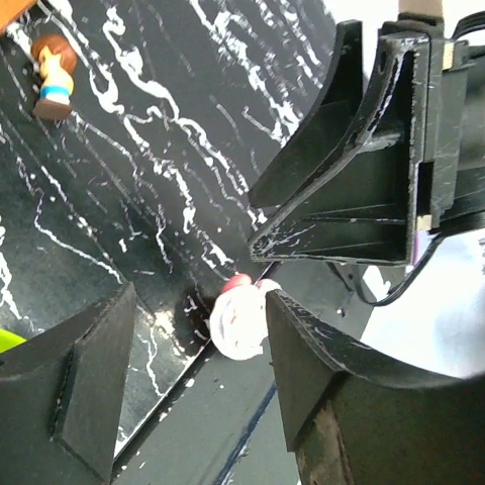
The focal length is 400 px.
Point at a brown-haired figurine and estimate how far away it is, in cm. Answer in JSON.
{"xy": [52, 50], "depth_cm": 24.0}
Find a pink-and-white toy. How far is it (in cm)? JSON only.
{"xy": [238, 317], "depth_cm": 25.5}
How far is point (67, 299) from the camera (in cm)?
22.6
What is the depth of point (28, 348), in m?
0.084
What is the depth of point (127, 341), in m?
0.133
